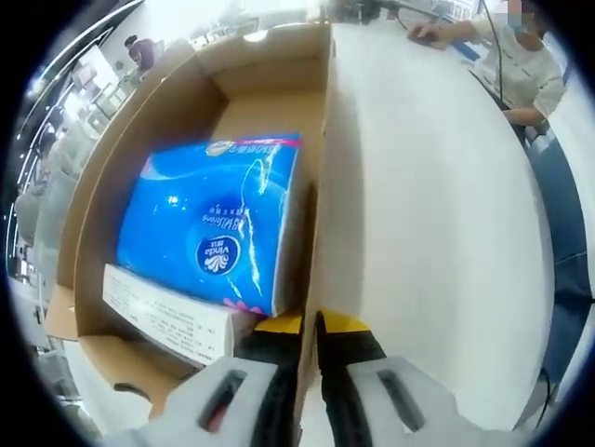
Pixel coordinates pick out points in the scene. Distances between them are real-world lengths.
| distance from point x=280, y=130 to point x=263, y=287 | 15.6 centimeters |
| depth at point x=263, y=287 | 7.7 centimeters |
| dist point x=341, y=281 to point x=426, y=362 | 9.8 centimeters |
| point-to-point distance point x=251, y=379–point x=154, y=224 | 9.7 centimeters |
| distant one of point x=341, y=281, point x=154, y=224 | point x=341, y=281 |
